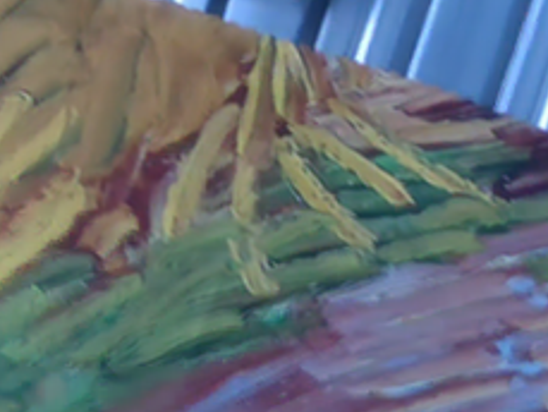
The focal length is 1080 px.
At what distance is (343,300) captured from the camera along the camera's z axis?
1.494 ft

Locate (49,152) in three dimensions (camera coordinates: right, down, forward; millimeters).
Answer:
(-93, -23, 441)

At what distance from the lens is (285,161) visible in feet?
1.481

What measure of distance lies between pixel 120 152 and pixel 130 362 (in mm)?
88

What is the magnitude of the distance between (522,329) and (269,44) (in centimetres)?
15.7

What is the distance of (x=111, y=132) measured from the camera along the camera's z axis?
0.444 metres

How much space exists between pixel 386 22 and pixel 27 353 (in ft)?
0.660

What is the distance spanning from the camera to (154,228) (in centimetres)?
44.6

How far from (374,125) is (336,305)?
7.5 cm

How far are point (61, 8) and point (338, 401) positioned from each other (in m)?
0.199

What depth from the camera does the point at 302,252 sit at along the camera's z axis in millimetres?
453

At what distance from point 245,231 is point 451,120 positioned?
95 mm

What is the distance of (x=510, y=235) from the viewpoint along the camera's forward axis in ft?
1.518

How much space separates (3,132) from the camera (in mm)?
439

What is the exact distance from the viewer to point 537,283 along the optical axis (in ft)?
1.522

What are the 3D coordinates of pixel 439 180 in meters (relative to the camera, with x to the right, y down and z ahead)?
(0.067, -0.010, 0.460)

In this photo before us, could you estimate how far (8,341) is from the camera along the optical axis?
0.440 m

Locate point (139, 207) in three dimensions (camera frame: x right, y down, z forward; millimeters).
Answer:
(-55, 0, 445)
